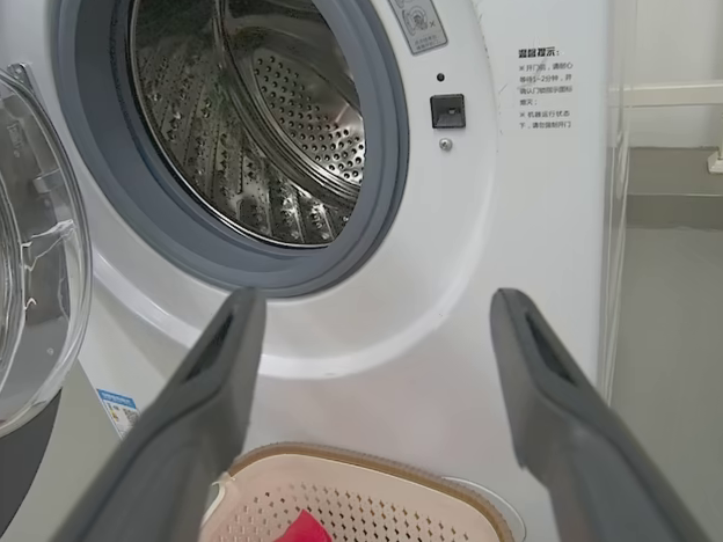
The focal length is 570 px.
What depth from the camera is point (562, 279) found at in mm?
368

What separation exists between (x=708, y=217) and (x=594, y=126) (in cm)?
90.2

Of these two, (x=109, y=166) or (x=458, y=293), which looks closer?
(x=458, y=293)

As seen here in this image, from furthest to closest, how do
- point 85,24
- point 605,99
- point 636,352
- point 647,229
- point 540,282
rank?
point 647,229 > point 636,352 > point 85,24 > point 540,282 > point 605,99

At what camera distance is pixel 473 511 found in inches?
18.86

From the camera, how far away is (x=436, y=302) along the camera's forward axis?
0.44 meters

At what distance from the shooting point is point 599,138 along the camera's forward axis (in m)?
0.32

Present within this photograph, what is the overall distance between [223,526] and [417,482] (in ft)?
0.62

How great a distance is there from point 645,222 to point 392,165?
88.6cm

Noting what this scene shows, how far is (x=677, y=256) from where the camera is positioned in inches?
39.64

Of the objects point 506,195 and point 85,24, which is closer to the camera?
point 506,195

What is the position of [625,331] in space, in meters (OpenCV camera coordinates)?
(0.388, 0.090, 0.851)

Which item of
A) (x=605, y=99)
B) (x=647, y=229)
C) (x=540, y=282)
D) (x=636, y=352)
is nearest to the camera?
(x=605, y=99)

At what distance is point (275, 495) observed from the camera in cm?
57.7

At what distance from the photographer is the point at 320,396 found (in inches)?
20.64

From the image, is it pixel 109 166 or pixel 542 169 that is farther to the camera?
pixel 109 166

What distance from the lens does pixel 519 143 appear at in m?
0.33

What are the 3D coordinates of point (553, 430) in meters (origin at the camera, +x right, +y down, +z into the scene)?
(0.026, 0.022, 0.079)

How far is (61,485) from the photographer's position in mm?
741

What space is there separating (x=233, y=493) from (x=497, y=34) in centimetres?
46.2

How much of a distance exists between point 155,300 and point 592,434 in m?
0.56

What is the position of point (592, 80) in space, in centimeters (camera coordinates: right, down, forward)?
(12.2, -10.1, 30.2)

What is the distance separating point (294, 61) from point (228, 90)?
111mm
